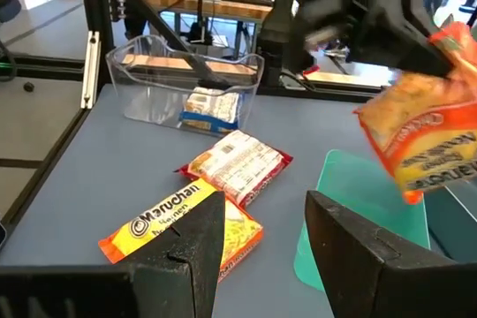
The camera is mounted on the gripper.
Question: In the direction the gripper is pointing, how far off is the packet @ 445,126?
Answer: 127 millimeters

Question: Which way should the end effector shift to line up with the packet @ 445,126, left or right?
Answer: Right

